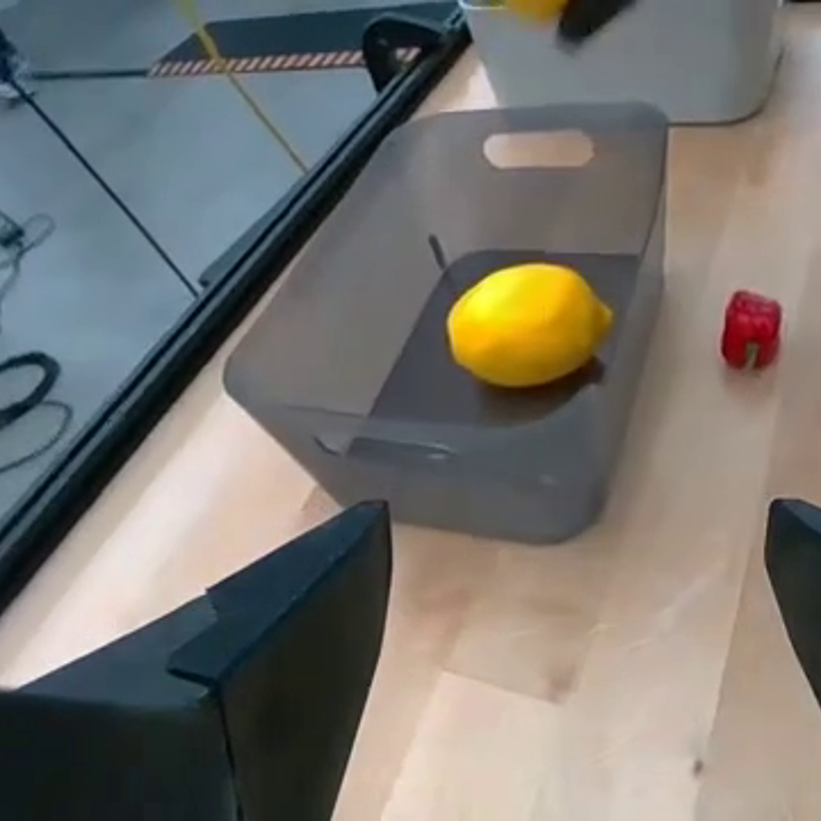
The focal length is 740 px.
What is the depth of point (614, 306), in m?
0.37
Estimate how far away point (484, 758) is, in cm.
24.3
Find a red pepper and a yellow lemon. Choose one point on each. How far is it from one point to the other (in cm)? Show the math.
Red pepper: pixel (753, 311), depth: about 31.1 cm
Yellow lemon: pixel (532, 318), depth: about 30.2 cm
Offset across the image: about 9.3 cm
Depth offset = 31.1 - 30.2 = 0.9 cm
Total distance = sqrt(offset across the image^2 + depth offset^2) = sqrt(9.3^2 + 0.9^2) = 9.3 cm
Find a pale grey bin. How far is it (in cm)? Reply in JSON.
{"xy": [486, 459], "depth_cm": 24.3}
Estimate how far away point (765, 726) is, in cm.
23.1
